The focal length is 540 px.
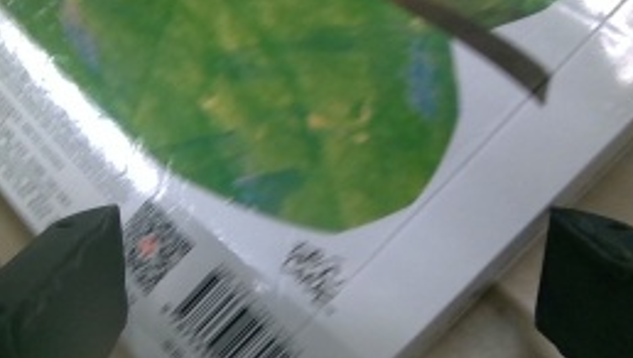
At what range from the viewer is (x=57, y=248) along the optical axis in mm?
72

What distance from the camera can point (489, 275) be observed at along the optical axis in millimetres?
91

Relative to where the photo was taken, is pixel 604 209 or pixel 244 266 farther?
pixel 604 209

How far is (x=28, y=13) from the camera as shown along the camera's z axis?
5.02 inches

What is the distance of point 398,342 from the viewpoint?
0.087 m

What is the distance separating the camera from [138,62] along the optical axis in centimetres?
10.6

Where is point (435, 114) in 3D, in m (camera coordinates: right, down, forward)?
(0.020, -0.011, 0.093)

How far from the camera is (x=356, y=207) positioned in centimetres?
9.2

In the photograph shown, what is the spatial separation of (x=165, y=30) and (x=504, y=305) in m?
0.094

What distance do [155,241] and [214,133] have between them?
0.075ft

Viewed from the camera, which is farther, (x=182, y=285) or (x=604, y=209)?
(x=604, y=209)

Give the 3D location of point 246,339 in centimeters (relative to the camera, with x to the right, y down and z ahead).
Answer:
(-1.2, 2.8, 9.1)

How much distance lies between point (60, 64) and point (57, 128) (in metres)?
0.015

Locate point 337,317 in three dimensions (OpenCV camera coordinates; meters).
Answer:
(0.003, 0.023, 0.089)

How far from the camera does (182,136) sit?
10.1 centimetres

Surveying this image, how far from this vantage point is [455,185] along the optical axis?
9.0cm

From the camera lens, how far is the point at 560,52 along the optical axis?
0.092 m

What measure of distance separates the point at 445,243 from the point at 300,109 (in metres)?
0.035
